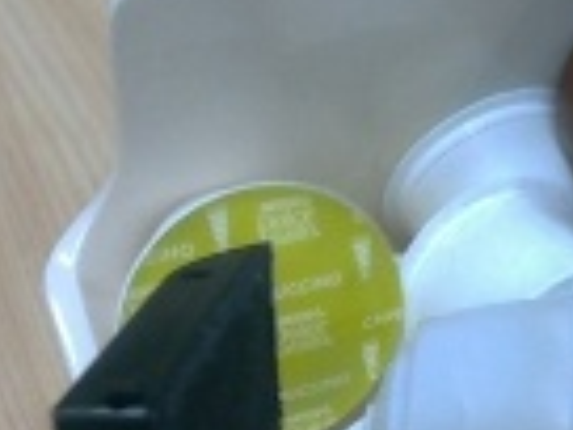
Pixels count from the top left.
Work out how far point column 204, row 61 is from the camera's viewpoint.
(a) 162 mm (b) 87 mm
a
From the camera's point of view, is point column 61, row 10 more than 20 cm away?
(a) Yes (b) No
a
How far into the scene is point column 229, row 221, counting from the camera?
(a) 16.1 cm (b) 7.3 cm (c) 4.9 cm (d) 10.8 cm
a
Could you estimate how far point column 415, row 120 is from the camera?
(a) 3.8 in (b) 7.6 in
b
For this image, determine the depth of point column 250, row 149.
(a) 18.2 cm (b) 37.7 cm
a
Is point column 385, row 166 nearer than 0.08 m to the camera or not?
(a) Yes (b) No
b
